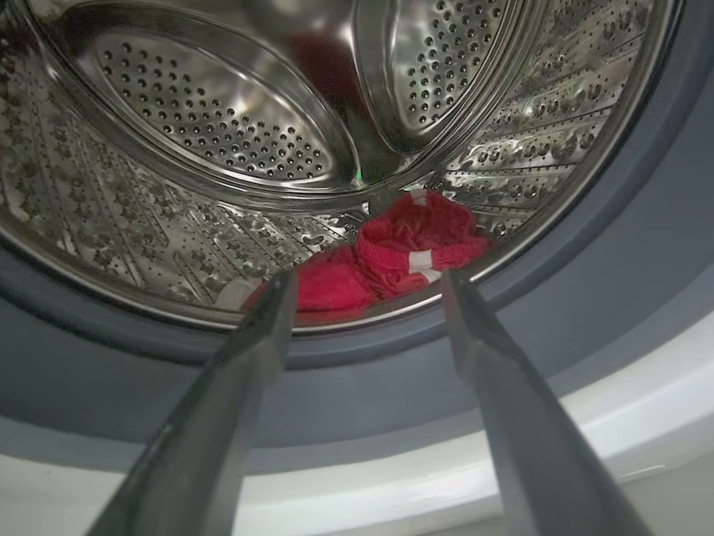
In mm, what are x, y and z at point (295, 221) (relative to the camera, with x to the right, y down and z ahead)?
(-76, -58, 457)

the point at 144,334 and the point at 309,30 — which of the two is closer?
the point at 144,334

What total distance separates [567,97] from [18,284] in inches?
17.36

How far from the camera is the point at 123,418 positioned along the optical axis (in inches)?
6.90

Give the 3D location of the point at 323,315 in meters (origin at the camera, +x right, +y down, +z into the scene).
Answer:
(-0.025, 0.035, 0.272)

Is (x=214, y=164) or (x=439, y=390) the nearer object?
(x=439, y=390)

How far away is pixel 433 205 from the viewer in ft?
1.269

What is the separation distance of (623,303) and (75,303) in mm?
268

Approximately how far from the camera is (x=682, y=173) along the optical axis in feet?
0.438

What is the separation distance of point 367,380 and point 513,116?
361 millimetres

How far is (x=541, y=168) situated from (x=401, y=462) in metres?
0.296

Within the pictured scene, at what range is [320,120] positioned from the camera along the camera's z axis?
0.472 m

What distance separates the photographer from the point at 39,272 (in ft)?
0.608

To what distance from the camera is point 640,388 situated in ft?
0.681

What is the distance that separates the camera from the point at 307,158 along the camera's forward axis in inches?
19.33

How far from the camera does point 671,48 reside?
0.132 m

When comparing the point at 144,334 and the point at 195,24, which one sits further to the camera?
the point at 195,24

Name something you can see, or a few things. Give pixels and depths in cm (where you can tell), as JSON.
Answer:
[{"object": "drum", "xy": [201, 126]}, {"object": "red clothes", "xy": [416, 234], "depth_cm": 34.1}, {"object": "grey door seal", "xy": [573, 321], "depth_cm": 17.5}]
